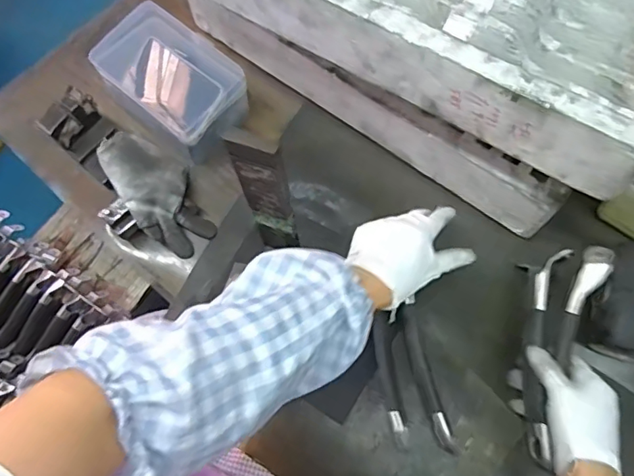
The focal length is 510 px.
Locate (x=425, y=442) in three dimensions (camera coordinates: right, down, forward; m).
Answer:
(0.113, 0.213, 0.536)

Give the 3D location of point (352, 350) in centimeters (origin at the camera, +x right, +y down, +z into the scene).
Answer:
(3.1, 9.8, 44.7)

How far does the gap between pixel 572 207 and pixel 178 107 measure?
0.541 m

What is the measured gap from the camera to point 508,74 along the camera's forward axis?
415mm

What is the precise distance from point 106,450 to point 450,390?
36.4 centimetres

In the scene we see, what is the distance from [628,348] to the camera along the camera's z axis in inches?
19.55

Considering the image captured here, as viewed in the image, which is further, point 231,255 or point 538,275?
point 231,255

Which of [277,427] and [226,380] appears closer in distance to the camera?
[226,380]

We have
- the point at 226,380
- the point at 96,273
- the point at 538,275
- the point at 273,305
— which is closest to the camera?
the point at 226,380

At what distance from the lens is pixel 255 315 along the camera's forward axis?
404 millimetres

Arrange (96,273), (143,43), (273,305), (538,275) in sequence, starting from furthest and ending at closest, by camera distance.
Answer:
1. (96,273)
2. (143,43)
3. (538,275)
4. (273,305)

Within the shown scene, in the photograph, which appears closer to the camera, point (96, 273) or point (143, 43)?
point (143, 43)

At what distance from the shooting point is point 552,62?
17.99 inches

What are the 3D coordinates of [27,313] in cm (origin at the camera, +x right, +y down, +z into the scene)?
(-46.6, 12.1, 82.8)

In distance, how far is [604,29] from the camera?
0.474 m

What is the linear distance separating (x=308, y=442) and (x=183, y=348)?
26.1 centimetres

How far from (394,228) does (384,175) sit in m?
0.168

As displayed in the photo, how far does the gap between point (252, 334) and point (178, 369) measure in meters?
0.065

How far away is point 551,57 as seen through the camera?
45.9cm

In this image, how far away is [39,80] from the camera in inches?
28.38

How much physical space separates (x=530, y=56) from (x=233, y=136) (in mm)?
284

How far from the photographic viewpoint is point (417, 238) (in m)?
0.505

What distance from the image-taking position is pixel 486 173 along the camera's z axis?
0.544 metres
